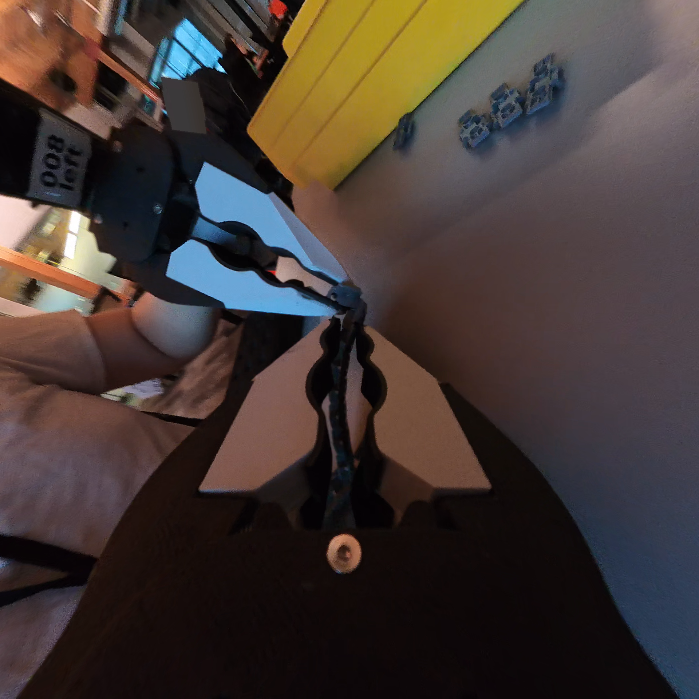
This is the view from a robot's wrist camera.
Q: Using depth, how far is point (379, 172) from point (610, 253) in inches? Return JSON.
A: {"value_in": 8.6}
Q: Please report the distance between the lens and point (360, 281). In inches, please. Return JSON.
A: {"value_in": 9.0}
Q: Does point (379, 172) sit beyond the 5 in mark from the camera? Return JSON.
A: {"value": true}
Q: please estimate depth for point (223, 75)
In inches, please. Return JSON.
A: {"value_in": 95.7}
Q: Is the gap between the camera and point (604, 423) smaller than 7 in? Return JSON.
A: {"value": true}
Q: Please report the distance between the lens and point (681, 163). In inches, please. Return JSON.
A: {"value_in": 4.1}
